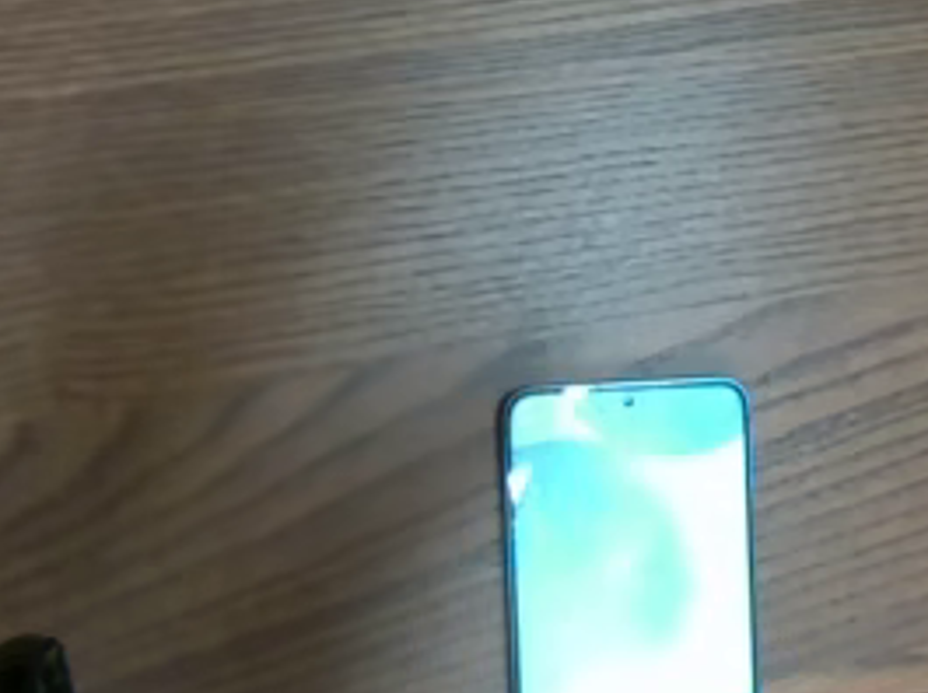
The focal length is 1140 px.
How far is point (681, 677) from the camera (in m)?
0.35
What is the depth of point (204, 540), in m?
0.33
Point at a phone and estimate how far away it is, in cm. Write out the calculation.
Position in the image: (625, 460)
Edges: (513, 649), (755, 638)
Apparent span = √((755 − 513)² + (649 − 638)²) = 242 px
Actual span ≈ 7.4 cm
Depth = focal length × actual span ÷ apparent span = 1140 × 7.4 ÷ 242 = 34.9 cm
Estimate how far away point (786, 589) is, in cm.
36.2
